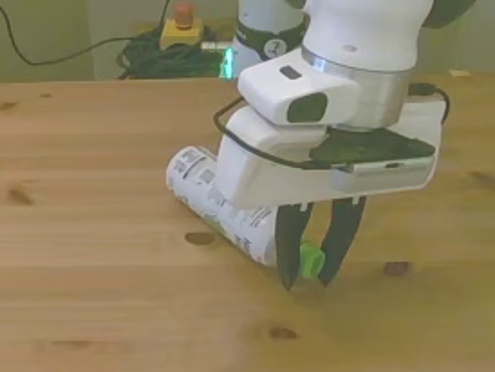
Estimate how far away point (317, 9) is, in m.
0.526
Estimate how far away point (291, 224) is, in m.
0.592
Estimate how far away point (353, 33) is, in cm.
50.5
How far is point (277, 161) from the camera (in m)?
0.549
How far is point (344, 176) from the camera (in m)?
0.578
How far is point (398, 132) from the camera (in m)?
0.578
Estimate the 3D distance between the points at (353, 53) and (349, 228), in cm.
18.1
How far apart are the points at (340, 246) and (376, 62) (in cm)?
19.2
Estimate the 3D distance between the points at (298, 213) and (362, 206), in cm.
6.4
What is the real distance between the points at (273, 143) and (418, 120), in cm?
13.8
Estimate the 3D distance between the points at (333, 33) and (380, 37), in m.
0.033
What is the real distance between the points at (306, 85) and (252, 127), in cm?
5.1
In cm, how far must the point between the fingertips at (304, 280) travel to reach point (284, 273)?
2.9
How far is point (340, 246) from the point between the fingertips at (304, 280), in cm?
4.9
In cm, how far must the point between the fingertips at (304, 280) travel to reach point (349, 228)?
6.7
